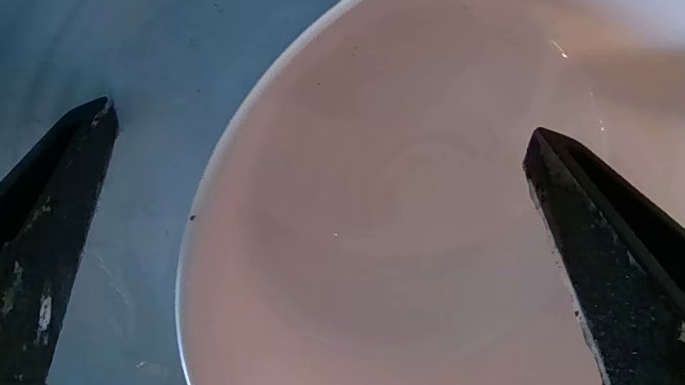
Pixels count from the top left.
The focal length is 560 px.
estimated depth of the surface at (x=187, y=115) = 129 millimeters.
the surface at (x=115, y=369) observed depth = 140 millimeters.
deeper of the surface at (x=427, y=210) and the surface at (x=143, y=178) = The surface at (x=427, y=210).
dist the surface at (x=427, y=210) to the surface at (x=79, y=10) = 103 millimeters.
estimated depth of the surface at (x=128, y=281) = 137 millimeters.
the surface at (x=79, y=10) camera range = 110 millimeters.
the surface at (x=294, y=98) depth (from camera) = 132 millimeters.
